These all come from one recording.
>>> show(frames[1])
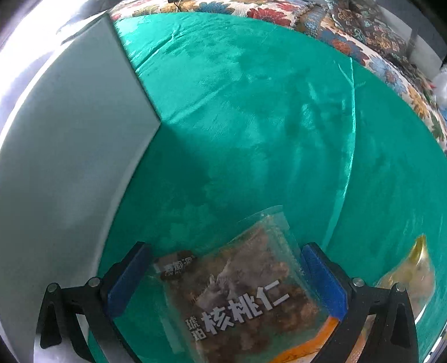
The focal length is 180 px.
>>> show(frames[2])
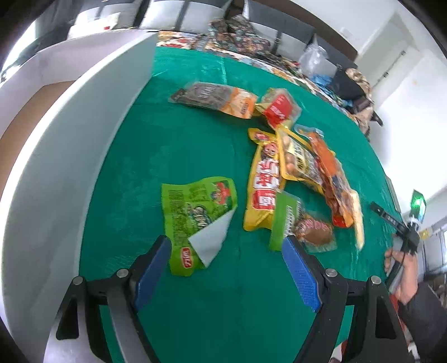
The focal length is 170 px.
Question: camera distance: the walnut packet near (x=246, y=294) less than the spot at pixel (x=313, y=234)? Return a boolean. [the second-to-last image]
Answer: True

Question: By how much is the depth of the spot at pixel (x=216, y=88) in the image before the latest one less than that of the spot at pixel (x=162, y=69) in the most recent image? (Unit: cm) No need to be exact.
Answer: 14 cm.

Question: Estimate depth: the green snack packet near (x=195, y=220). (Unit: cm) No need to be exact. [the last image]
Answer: 15 cm.

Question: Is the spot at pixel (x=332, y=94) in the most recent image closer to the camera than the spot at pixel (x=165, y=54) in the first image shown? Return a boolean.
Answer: False

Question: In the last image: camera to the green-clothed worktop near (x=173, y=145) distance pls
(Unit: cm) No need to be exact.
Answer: 20 cm.

